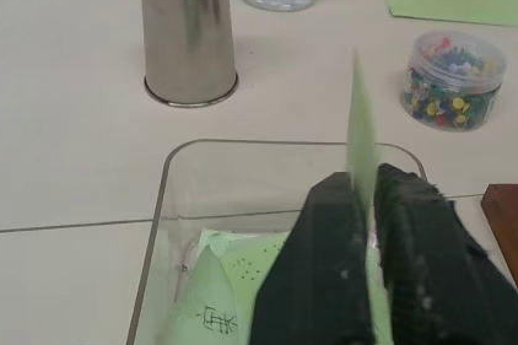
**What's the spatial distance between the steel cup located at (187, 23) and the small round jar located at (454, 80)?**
16.4 cm

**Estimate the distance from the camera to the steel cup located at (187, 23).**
27.7 cm

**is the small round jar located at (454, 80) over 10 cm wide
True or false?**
False

